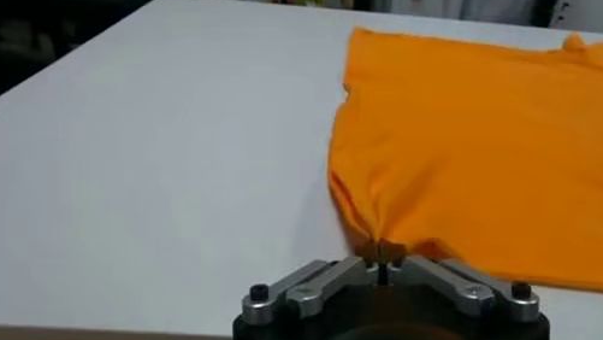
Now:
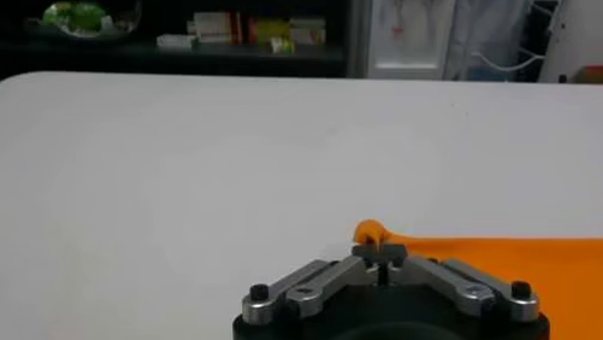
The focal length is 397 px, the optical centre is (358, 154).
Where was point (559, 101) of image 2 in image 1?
[503, 34]
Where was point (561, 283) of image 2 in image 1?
[458, 93]
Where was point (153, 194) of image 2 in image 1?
[259, 51]
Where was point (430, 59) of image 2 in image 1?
hidden
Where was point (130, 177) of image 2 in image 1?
[245, 44]
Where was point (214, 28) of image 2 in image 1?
out of view
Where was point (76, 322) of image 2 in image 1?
[239, 83]
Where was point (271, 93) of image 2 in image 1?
[317, 16]
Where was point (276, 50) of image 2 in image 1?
hidden
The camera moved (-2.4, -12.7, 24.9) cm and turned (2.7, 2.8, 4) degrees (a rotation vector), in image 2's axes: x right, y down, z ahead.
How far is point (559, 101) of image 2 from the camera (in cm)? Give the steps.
Same point in image 1: (503, 34)
Lens distortion: small
With the camera's turn undone = (503, 34) rotated by (-2.7, -2.8, -4) degrees = (472, 47)
Parallax in x = 472 - 559 = -87 px
Pixels from centre = 472 - 358 = 114 px
Depth = (focal length * move right - pixels from centre * move ahead) / parallax = (397 * (-2.4) - 114 * 24.9) / (-87) = (-952.8 - 2838.6) / (-87) = -3791.4 / (-87) = 43.6 cm
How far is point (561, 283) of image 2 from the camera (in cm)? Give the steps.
Same point in image 1: (458, 93)
Lens distortion: small
With the camera's turn undone = (458, 93) rotated by (-2.7, -2.8, -4) degrees = (433, 107)
Parallax in y = 107 - 283 = -176 px
Pixels from centre = 107 - 154 = -47 px
Depth = (focal length * move down - pixels from centre * move ahead) / parallax = (397 * (-12.7) - (-47) * 24.9) / (-176) = (-5041.9 - (-1170.3)) / (-176) = -3871.6 / (-176) = 22.0 cm
